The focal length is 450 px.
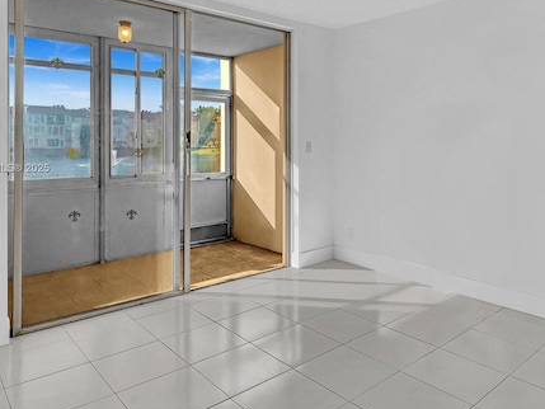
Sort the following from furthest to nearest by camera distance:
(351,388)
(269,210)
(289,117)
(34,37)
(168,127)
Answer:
1. (269,210)
2. (289,117)
3. (168,127)
4. (34,37)
5. (351,388)

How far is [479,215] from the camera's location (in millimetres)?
3692

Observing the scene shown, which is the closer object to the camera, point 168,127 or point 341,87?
point 168,127

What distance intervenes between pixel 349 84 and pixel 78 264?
3111 mm

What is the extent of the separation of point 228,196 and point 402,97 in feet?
9.20

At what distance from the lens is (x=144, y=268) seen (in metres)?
3.82

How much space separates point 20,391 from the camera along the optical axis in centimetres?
252

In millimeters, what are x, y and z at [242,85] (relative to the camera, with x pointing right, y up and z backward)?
(-390, 1542, -5700)

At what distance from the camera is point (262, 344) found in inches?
119

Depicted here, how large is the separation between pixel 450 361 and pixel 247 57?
4.24 meters

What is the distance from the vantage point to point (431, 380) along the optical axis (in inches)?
100

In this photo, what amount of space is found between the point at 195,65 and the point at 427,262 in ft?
11.7

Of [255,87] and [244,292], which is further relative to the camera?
[255,87]

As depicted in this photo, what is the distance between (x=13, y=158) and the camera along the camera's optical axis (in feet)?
10.1

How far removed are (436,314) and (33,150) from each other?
125 inches

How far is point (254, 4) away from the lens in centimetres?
389

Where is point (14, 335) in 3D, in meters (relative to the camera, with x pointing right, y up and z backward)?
(-1.74, -0.88, -3.19)

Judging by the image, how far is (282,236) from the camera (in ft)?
16.6

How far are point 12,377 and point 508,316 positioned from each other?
131 inches

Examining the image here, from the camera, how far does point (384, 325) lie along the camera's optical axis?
3287 millimetres

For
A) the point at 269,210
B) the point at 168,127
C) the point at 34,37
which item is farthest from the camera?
the point at 269,210

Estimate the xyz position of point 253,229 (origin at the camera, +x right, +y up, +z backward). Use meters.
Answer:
(-0.24, -0.31, -5.84)

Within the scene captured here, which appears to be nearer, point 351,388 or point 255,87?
point 351,388
